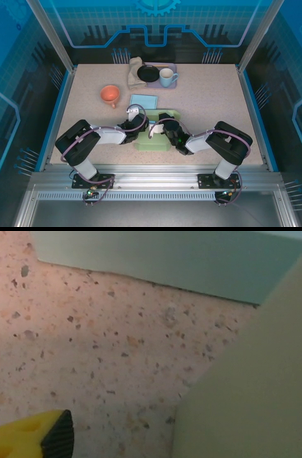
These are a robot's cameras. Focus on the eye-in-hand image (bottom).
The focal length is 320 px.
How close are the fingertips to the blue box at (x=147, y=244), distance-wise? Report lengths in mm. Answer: 62
